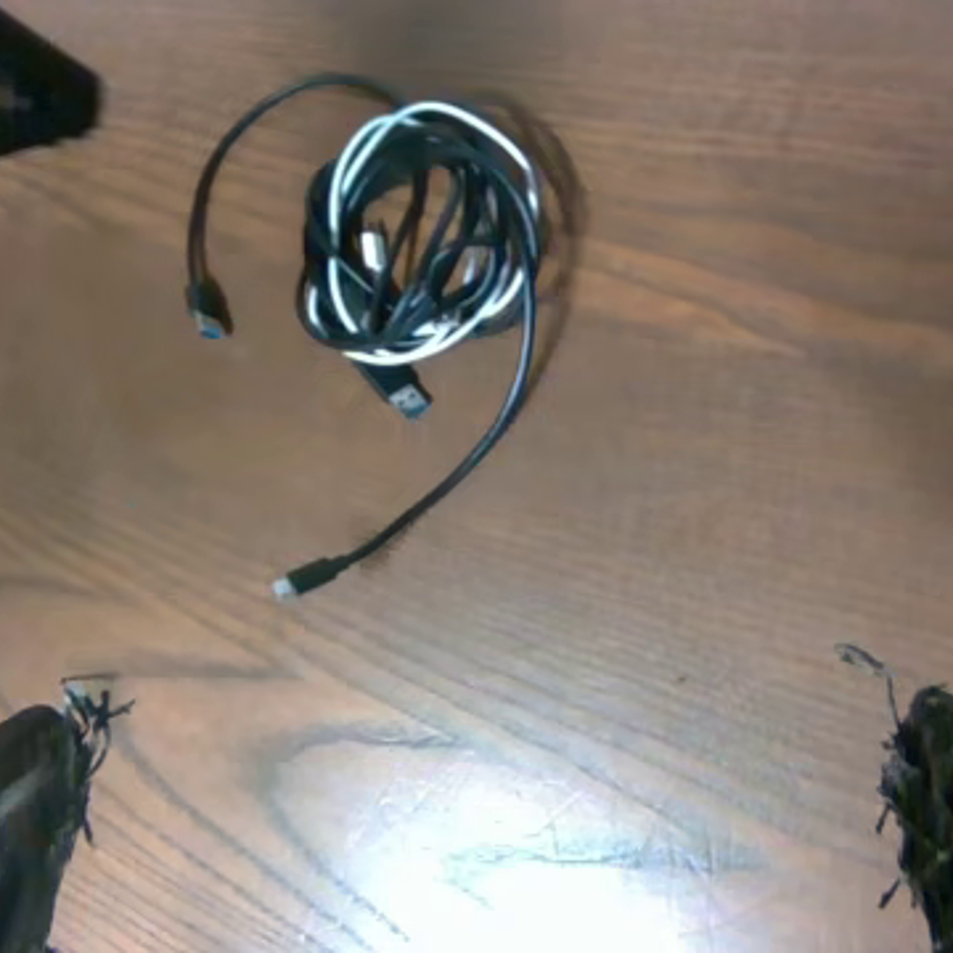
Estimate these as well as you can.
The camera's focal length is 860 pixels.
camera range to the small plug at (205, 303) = 421 millimeters.
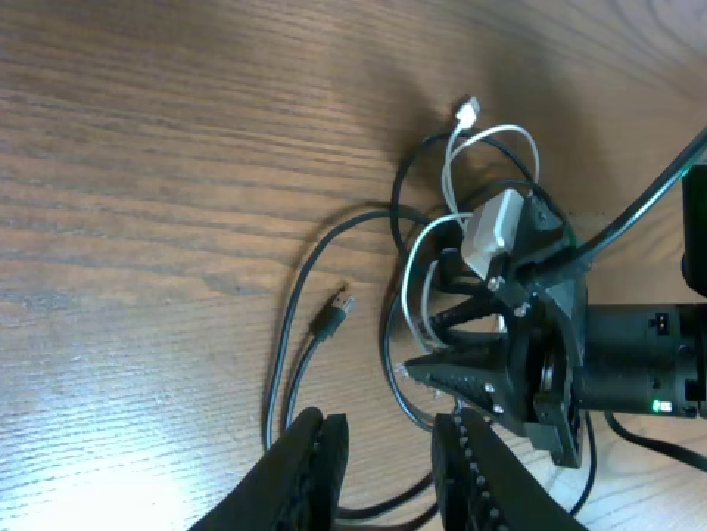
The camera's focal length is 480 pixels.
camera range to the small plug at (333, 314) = 294 millimeters.
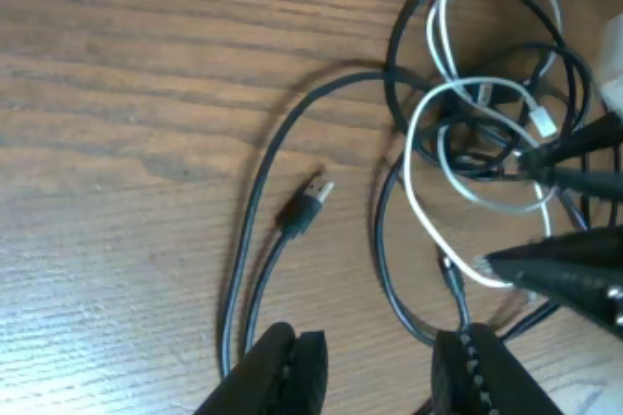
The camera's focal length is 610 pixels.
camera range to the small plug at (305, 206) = 296 millimeters.
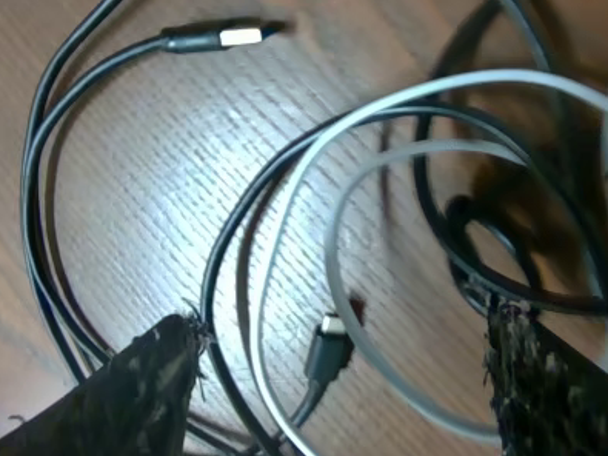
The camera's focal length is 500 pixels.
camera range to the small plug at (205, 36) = 154 millimeters.
